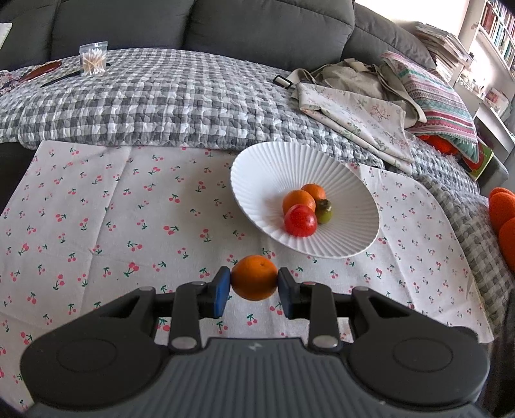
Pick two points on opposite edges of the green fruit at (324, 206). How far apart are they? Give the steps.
Real size: about 3.3 cm
Edge pixels: (324, 198), (324, 223)
Apparent size = 223 - 198 = 25 px
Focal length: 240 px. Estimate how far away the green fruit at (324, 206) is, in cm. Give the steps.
Distance = focal length * real size / apparent size = 240 * 3.3 / 25 = 31.7 cm
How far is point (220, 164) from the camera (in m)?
0.352
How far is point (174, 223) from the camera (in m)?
0.269
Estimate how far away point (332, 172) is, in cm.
36.5
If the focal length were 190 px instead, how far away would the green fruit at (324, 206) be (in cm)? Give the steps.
Distance = focal length * real size / apparent size = 190 * 3.3 / 25 = 25.1 cm
